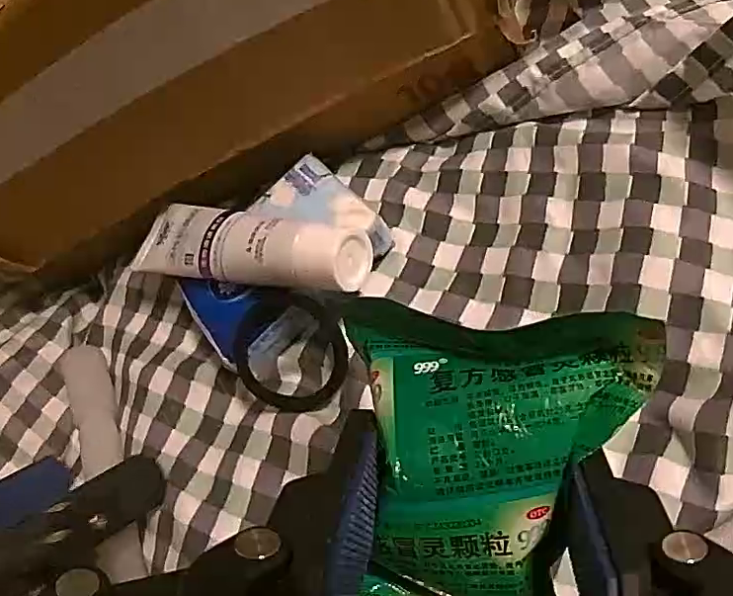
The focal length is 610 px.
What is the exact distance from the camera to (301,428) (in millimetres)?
196

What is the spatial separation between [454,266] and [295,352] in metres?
0.063

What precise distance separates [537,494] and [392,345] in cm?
3.9

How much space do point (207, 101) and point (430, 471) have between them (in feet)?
0.513

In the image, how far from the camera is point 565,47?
0.670ft

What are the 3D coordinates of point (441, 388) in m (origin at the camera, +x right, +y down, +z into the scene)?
(0.013, 0.017, 0.110)

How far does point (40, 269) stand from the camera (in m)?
0.270

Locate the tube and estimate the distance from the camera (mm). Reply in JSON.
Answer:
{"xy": [269, 242], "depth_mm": 193}

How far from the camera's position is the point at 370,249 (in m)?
0.192

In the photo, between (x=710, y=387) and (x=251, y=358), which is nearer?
(x=710, y=387)

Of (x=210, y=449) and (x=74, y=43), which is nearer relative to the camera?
(x=74, y=43)

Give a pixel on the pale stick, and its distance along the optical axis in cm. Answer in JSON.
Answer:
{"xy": [92, 411], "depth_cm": 23.9}

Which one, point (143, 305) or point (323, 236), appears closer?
point (323, 236)

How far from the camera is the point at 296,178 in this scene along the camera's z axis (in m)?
0.231

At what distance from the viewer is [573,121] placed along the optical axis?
206mm

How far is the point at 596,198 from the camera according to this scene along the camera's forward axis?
0.187 meters

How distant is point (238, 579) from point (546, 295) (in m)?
0.141

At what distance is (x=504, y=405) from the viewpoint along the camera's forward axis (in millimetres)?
105

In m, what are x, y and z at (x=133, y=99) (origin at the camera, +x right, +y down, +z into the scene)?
(-0.085, -0.068, 0.197)
